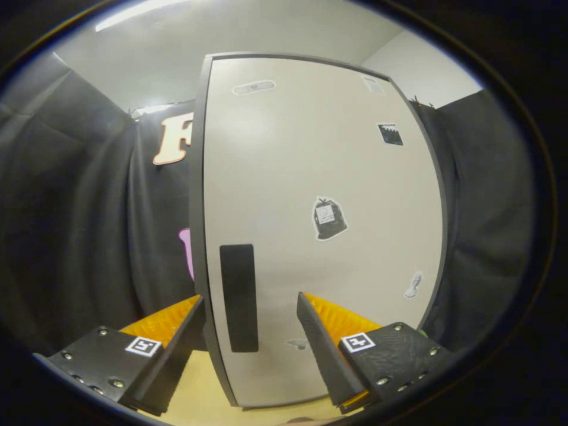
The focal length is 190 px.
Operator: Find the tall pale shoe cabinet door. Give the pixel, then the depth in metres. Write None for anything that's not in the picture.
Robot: (318, 178), 0.203 metres
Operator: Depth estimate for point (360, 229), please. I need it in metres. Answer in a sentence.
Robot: From the look of it, point (360, 229) is 0.207 metres from the camera.
